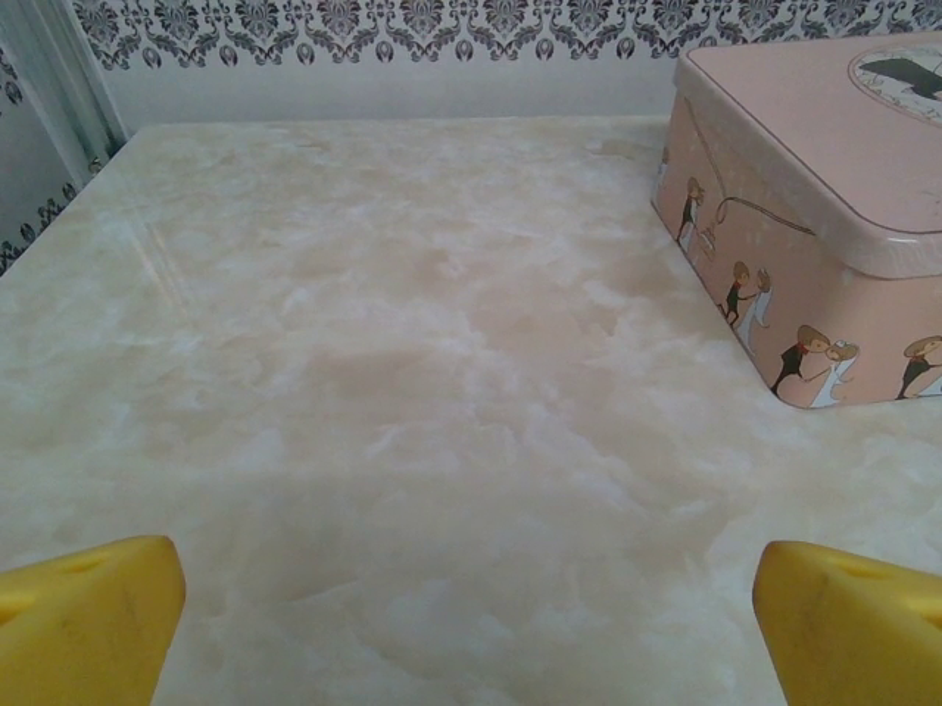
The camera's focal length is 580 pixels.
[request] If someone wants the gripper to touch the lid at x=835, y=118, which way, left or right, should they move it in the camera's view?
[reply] right
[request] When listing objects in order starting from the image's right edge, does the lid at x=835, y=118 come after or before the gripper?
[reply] before
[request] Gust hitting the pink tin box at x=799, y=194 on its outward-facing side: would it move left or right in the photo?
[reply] left
